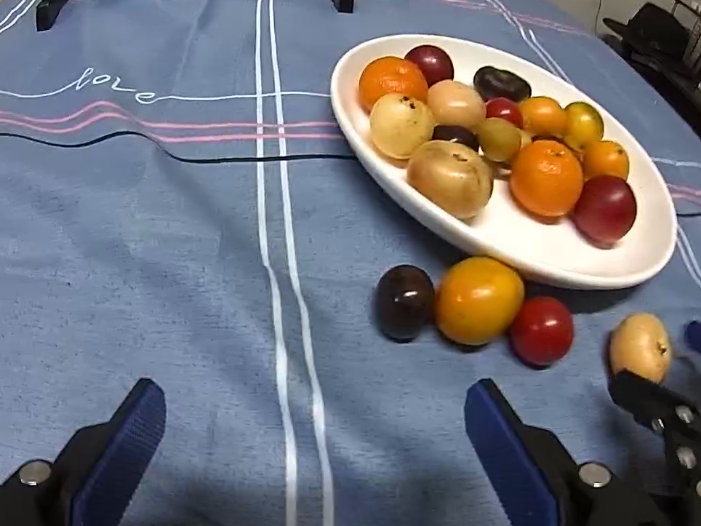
- If this photo were rotated 90 degrees clockwise, would the red fruit seen at (542, 331) be above or below the dark plum?
- below
- Sliding the camera sideways to get the red fruit seen at (542, 331) out of the shot quickest, which way should it move, right or left?
- left
- Is the claim 'the yellow-orange fruit seen at (480, 299) is not on the left side of the photo' correct?
- yes
